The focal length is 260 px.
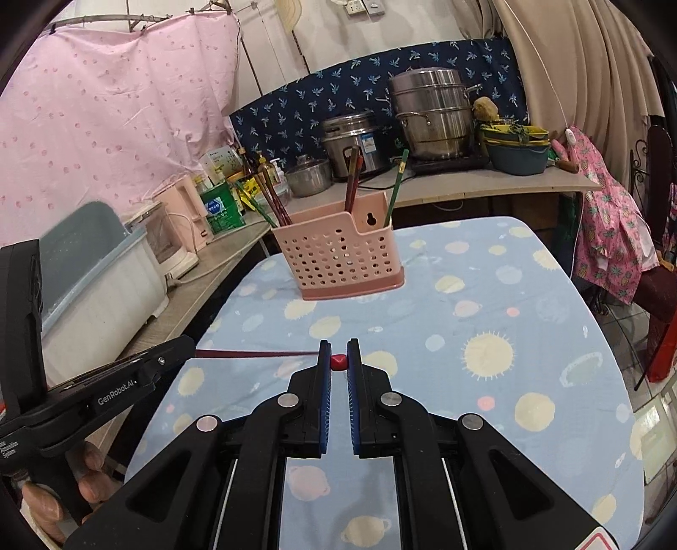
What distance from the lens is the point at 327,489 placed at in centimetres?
19.9

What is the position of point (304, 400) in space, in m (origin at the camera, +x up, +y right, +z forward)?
(-0.039, -0.012, 0.082)

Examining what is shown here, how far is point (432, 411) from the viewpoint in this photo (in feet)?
0.779

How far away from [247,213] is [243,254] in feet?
1.677

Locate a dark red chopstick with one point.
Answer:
[254, 353]

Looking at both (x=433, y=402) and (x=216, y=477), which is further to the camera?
(x=433, y=402)

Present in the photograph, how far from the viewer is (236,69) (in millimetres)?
981

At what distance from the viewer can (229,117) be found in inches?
43.21

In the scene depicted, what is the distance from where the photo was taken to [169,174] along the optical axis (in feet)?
2.599

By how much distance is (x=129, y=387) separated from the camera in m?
0.092

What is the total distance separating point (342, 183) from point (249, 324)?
722 millimetres

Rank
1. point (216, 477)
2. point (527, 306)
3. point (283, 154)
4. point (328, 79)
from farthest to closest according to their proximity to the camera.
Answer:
point (283, 154) → point (328, 79) → point (527, 306) → point (216, 477)

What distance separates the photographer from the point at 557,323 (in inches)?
9.85

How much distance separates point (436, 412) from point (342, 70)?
126.6 cm

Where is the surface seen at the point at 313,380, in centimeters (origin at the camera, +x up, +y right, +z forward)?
(-3.5, -1.0, 9.1)

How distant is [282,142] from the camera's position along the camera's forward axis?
3.880 feet

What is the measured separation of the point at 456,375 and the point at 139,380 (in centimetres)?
29.0

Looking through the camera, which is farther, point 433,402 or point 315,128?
point 315,128
